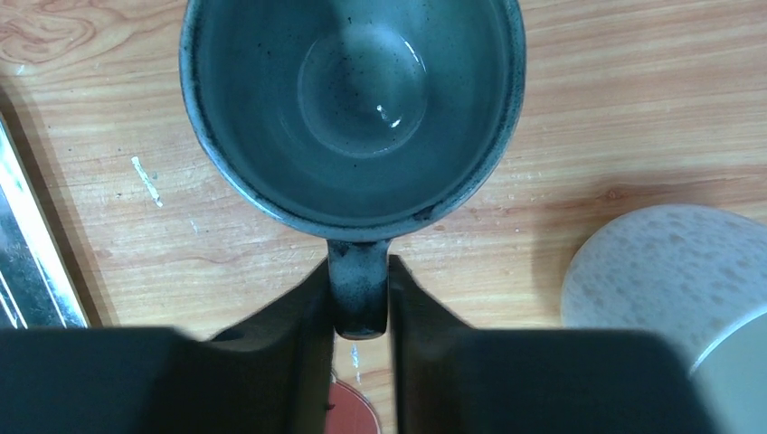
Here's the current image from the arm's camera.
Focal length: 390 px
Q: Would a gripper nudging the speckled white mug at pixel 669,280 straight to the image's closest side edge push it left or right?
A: right
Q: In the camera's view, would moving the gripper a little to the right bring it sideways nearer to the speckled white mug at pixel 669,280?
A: yes
